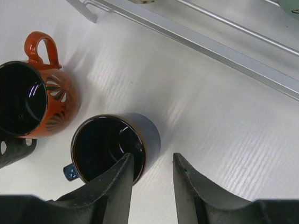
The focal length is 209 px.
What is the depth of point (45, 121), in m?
0.200
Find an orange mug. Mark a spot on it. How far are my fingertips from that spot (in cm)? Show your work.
Where the fingertips would meet: pixel (152, 157), depth ~ 14.9 cm
Orange mug: pixel (28, 100), depth ~ 24.0 cm
Ahead = object depth - fingertip depth = 24.0 - 14.9 = 9.1 cm
Right of the fingertips ~ -14.7 cm
Down from the fingertips ~ -5.3 cm
Distance = sqrt(ahead**2 + right**2 + down**2) = sqrt(9.1**2 + (-14.7)**2 + (-5.3)**2) = 18.1 cm
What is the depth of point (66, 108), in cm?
21.8
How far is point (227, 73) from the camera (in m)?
0.215
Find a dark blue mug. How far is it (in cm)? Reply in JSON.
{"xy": [113, 145], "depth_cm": 22.1}
